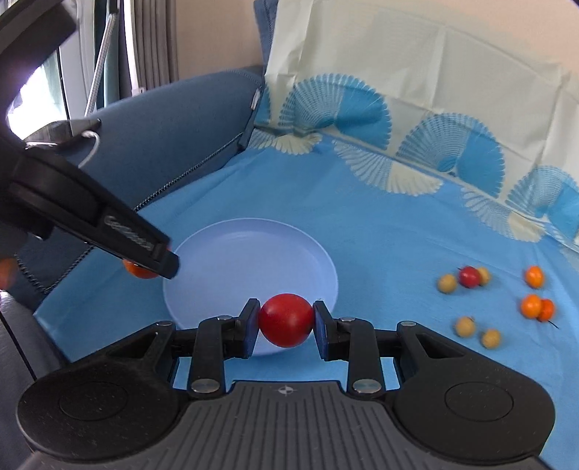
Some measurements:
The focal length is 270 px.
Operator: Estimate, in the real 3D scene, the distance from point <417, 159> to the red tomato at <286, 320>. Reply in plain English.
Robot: Straight-line distance, point <417, 159> to the red tomato at <286, 320>: 54.1 centimeters.
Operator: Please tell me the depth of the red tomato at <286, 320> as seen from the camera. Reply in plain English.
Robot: The image puts the red tomato at <286, 320> at a depth of 12.0 centimeters.
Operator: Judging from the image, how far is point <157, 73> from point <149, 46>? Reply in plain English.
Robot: From point <157, 73> to point <149, 46> it is 10.8 centimeters.
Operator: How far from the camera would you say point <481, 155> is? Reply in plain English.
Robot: The camera sees point <481, 155> at a depth of 47.5 centimeters.
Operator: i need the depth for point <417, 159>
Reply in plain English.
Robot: The distance from the camera to point <417, 159> is 53.6 centimeters.
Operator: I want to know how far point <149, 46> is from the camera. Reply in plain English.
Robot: The camera depth at point <149, 46> is 65.8 centimeters.
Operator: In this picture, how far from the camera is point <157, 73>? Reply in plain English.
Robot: From the lens, point <157, 73> is about 74.5 centimeters away.
